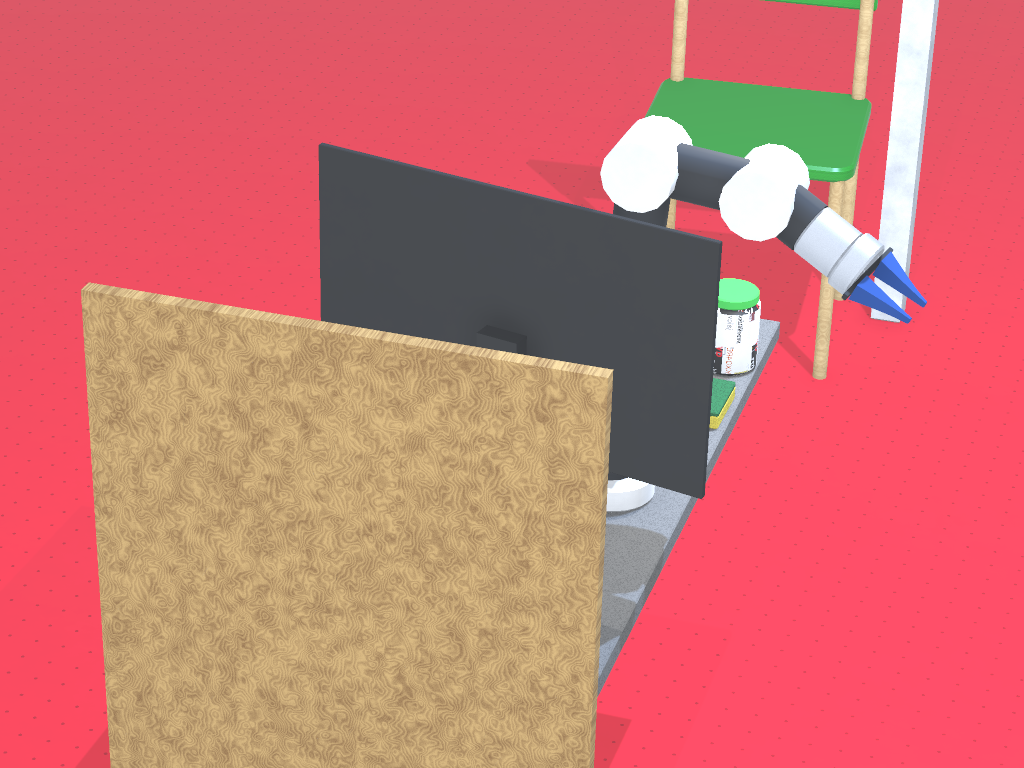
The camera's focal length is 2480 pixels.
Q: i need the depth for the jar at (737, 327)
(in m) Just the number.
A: 3.45
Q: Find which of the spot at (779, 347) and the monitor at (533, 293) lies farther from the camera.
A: spot at (779, 347)
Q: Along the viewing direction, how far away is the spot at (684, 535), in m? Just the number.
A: 4.45
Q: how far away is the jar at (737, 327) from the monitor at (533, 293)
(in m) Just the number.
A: 0.59
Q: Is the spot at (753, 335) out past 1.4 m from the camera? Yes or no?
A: yes
